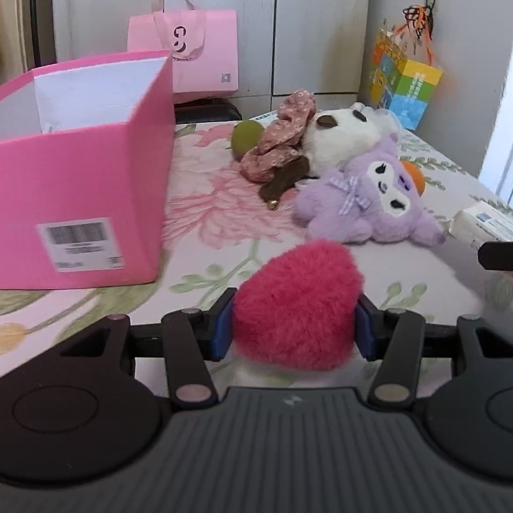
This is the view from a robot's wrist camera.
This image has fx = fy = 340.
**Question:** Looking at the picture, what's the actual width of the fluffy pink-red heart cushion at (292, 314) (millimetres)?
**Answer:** roughly 46 mm

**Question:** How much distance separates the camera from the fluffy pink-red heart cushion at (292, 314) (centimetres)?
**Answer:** roughly 12.3 cm

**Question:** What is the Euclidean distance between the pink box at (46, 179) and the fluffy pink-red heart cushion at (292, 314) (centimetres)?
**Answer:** roughly 14.4 cm

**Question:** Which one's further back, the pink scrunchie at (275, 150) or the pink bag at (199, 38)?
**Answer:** the pink bag

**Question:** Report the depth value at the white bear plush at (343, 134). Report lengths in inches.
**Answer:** roughly 12.0 in

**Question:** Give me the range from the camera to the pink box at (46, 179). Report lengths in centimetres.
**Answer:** roughly 14.5 cm

